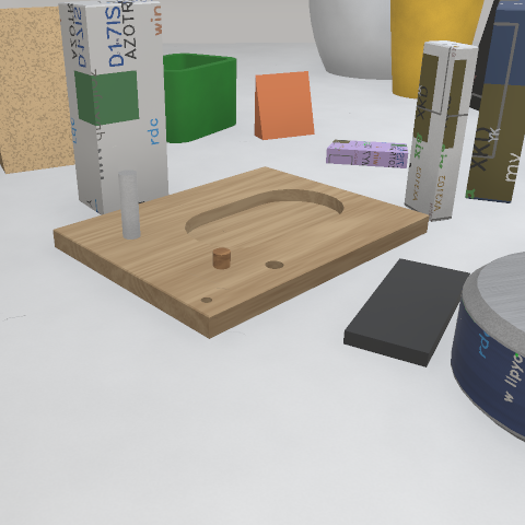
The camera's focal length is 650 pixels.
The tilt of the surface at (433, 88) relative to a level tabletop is 90°.
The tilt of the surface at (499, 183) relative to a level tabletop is 90°.
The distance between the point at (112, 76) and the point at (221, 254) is 124 mm.
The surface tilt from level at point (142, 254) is 0°.
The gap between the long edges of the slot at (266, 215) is 53 mm.
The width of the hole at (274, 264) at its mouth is 8 mm.
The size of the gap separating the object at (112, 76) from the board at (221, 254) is 12 mm.
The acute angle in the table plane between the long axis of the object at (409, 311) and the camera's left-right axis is 63°.
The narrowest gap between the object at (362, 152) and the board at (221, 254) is 59 mm.
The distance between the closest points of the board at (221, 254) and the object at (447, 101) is 14 mm.
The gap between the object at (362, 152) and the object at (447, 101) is 69 mm.
